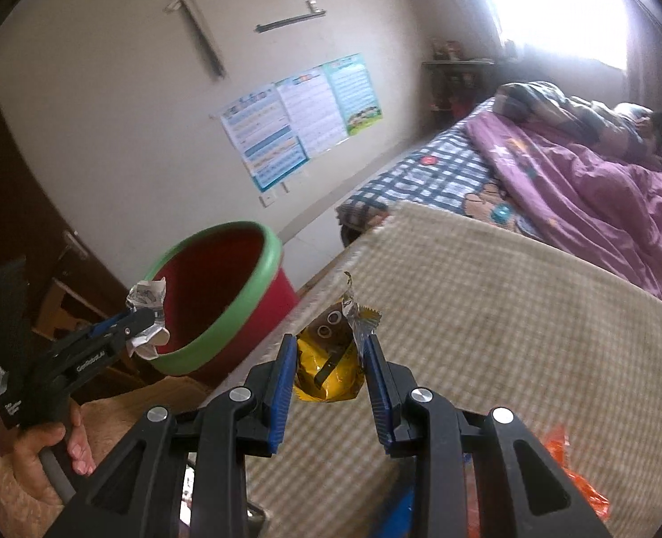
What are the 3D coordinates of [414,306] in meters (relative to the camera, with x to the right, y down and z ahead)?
(0.083, 0.037, 0.265)

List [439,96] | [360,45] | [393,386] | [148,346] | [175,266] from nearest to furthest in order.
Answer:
[393,386]
[148,346]
[175,266]
[360,45]
[439,96]

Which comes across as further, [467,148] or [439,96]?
[439,96]

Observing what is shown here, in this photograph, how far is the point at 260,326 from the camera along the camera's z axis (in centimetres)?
30.1

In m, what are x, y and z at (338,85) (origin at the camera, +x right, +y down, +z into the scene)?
(0.051, -1.256, 1.584)

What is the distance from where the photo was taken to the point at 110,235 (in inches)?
42.99

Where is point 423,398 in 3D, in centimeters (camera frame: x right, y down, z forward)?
(2.8, 3.8, 7.3)

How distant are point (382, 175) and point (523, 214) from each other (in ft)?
1.90

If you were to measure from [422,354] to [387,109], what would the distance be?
7.284ft

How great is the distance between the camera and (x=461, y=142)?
43.85 inches

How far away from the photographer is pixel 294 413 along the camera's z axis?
22.6 cm

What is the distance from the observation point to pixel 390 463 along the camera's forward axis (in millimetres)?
171

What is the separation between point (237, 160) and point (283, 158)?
1.007ft

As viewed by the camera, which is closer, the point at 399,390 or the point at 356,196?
the point at 399,390

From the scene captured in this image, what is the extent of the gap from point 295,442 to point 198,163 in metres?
1.46

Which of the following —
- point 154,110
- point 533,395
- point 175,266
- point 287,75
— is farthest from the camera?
point 287,75

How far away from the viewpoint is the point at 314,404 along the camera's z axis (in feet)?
0.74

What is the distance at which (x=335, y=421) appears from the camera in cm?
21.1

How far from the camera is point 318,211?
75.52 inches

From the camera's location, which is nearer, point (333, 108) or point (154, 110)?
point (154, 110)

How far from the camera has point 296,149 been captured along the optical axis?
1622 mm

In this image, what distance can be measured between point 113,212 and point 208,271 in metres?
1.14

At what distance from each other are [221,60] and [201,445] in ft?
5.42
